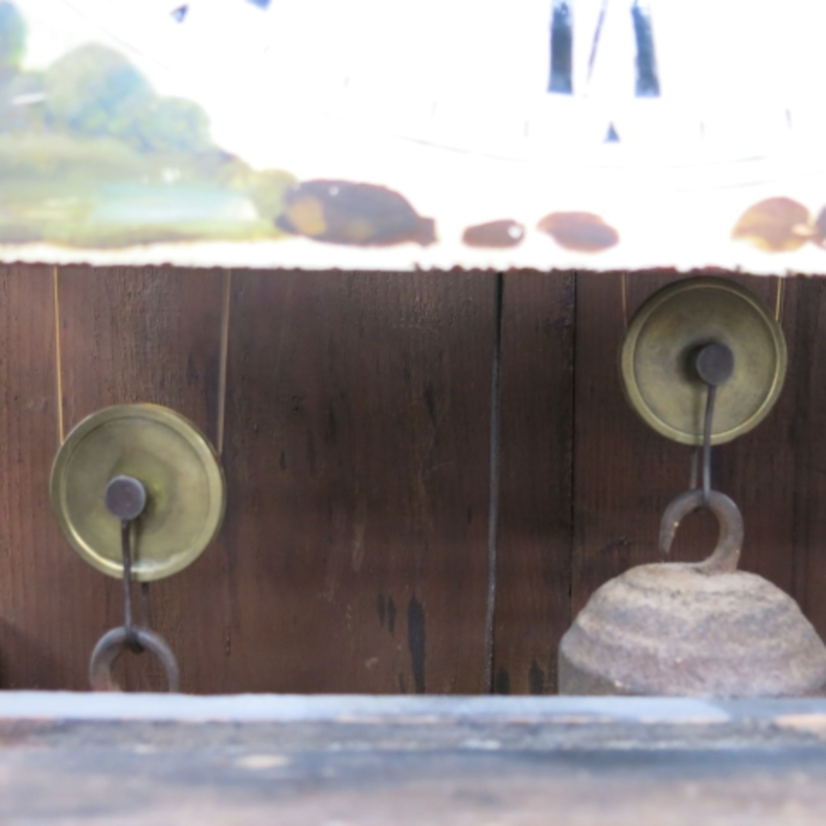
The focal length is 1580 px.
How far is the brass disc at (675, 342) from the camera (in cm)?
42.7
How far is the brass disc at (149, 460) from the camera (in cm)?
41.8
